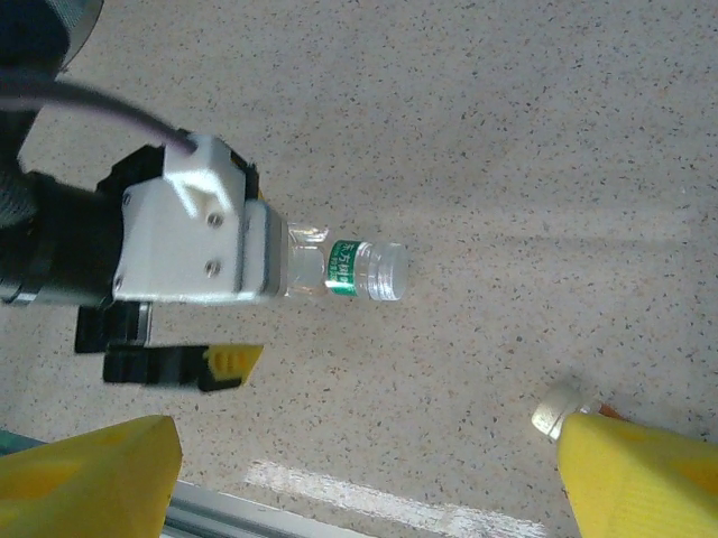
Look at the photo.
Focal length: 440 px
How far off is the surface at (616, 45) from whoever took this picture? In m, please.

Around 0.311 meters.

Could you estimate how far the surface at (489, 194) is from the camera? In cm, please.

I'd say 32.4 centimeters.

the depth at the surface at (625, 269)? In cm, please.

The depth is 28.6 centimeters.

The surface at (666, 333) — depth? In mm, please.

It's roughly 273 millimeters from the lens.

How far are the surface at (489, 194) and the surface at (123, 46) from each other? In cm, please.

It's about 44.2 centimeters.

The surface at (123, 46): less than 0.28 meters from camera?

no

